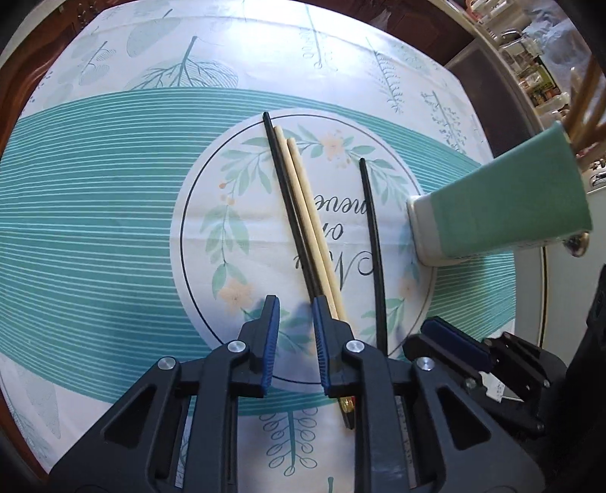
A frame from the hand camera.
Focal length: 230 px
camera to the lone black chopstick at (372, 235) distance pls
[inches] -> Roughly 6.3 inches.
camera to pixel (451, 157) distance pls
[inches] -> Roughly 8.7 inches.
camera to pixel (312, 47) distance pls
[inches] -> Roughly 7.3 inches.
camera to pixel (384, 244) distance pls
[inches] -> Roughly 6.5 inches.
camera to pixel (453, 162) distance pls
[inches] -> Roughly 8.6 inches.
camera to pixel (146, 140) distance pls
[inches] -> Roughly 4.9 inches.
